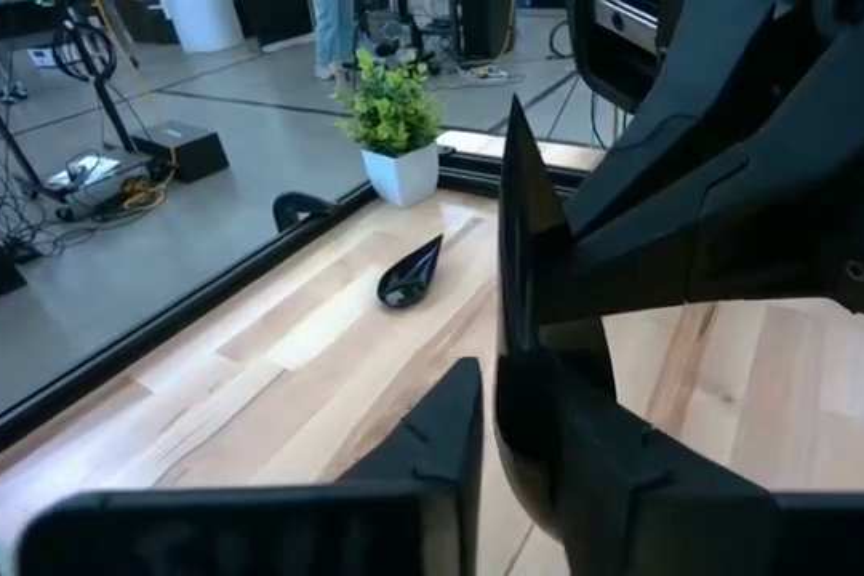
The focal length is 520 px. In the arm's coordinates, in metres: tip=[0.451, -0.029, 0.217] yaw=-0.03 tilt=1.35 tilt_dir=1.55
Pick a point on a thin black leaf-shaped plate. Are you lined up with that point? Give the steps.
Thin black leaf-shaped plate: pixel (524, 240)
Where the gripper would land, going straight down: (514, 383)
Error right in the image ≈ 0.002 m
Error up in the image ≈ 0.013 m
Image right, in the arm's axes = (cos(yaw), sin(yaw)) = (cos(-0.03), sin(-0.03)) = (1.000, -0.030)
Image up, in the arm's axes = (-sin(yaw), cos(yaw)) = (0.030, 1.000)
Move = error right × image right + error up × image up = 0.002 × (1.000, -0.030) + 0.013 × (0.030, 1.000) = (0.002, 0.013) m
Target = tip + move = (0.451, -0.029) + (0.002, 0.013) = (0.453, -0.016) m
Distance to move = √(0.002² + 0.013²) = 0.013 m
Lined up (within 0.02 m)? 0.013 < 0.02, so yes
